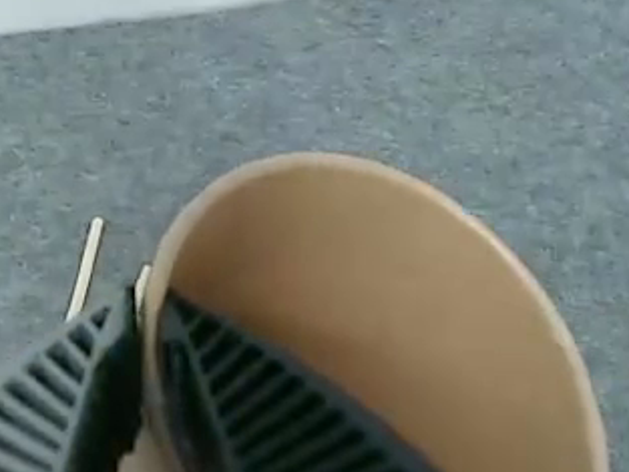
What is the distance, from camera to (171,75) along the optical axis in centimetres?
44.5

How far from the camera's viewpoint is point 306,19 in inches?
19.44

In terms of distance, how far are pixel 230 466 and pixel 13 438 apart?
0.074 ft

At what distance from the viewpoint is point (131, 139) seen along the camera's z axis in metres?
0.42

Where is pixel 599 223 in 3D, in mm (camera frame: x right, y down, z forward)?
(148, -7, 501)

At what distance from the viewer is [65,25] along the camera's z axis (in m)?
0.47

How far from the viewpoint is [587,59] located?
55.8 cm

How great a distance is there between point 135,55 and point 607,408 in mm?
278

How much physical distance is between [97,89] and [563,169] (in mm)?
253

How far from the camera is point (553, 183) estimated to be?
502mm

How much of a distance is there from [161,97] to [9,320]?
0.14 m

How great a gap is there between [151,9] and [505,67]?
20.4 centimetres

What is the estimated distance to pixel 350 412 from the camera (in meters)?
0.10

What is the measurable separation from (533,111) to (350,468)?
45.2 centimetres

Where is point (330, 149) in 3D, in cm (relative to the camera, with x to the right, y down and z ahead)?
(0.8, -4.3, 46.1)

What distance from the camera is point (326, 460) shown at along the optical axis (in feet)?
0.32

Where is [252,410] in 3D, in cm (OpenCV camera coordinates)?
(-0.7, 1.9, 10.3)

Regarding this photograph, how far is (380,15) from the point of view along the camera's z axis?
0.51 metres
